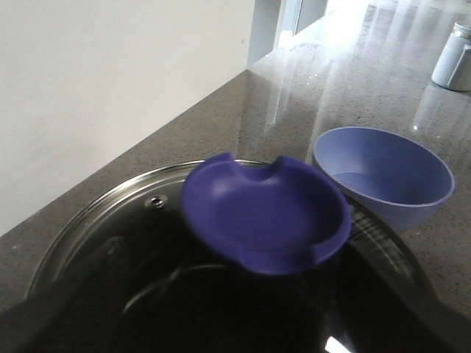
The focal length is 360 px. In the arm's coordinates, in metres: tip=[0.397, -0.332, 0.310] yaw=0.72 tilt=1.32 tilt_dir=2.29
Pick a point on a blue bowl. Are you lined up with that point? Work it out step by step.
Blue bowl: pixel (402, 182)
Where the gripper would land if lowered straight down: (234, 264)
Gap right in the picture ≈ 0.215 m
Gap up in the picture ≈ 0.273 m
Picture right, in the arm's axes = (cos(yaw), sin(yaw)) = (cos(0.72), sin(0.72)) = (0.752, 0.659)
Picture up, in the arm's axes = (-sin(yaw), cos(yaw)) = (-0.659, 0.752)
Move = gap right * picture right + gap up * picture up = 0.215 * (0.752, 0.659) + 0.273 * (-0.659, 0.752) = (-0.018, 0.347) m
New position = tip + move = (0.397, -0.332) + (-0.018, 0.347) = (0.379, 0.015) m
Distance to move = sqrt((-0.018)^2 + 0.347^2) = 0.347 m
Lined up (within 0.02 m)? 0.347 >= 0.02, so no
